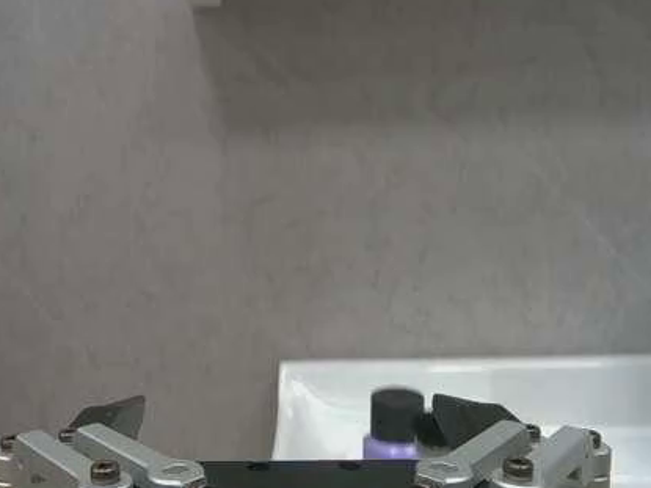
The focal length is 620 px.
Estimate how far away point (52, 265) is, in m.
0.67
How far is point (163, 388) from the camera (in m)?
0.68
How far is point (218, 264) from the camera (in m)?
0.66
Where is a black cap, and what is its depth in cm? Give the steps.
Pixel: (392, 422)
Opposite edges: (396, 443), (398, 386)
Size in the image = √((398 - 396)² + (443 - 386)²) = 57 px
Real size ≈ 3.7 cm
Distance = focal length · real size / size in the image = 620 · 3.7 / 57 = 40.2 cm
